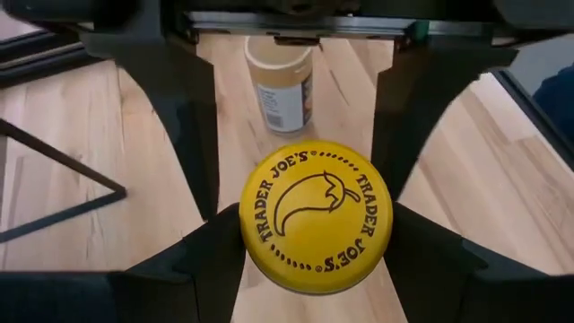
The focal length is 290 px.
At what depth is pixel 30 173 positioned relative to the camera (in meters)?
0.34

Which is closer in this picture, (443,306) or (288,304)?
(443,306)

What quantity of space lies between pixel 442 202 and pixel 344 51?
0.741 feet

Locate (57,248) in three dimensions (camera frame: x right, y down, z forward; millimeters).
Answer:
(-241, 88, 299)

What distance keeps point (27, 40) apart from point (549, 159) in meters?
0.68

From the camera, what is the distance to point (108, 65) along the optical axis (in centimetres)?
40.9

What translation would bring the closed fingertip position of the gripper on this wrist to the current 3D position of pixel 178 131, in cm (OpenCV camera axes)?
(-5.2, -3.2, 0.1)

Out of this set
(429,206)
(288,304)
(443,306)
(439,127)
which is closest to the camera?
(443,306)

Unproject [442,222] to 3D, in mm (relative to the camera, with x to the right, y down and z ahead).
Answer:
(149, 56, 282)

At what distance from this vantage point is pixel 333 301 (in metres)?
0.26

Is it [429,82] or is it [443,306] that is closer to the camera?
[443,306]

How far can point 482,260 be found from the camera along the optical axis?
2.45 inches

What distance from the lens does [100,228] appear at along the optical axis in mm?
305

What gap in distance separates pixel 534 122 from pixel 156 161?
16.88 inches

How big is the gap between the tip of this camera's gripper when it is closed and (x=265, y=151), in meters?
0.23

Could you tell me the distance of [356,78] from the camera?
365mm

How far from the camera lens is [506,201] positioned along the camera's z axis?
0.29 meters

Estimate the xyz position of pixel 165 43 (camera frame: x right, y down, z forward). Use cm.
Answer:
(-3.8, -3.7, 8.9)

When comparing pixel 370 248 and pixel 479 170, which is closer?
pixel 370 248

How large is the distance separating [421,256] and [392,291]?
212 mm

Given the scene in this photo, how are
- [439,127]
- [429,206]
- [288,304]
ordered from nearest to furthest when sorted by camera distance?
[288,304], [429,206], [439,127]

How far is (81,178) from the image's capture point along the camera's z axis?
13.11 inches

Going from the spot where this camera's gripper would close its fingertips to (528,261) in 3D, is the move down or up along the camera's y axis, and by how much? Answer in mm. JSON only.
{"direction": "down", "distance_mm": 69}

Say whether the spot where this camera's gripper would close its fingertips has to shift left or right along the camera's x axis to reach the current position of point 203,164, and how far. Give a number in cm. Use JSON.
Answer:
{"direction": "left", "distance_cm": 4.4}

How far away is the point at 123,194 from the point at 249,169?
0.14 m

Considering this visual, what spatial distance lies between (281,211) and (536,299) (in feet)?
0.20

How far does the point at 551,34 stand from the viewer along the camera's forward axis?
0.293 ft
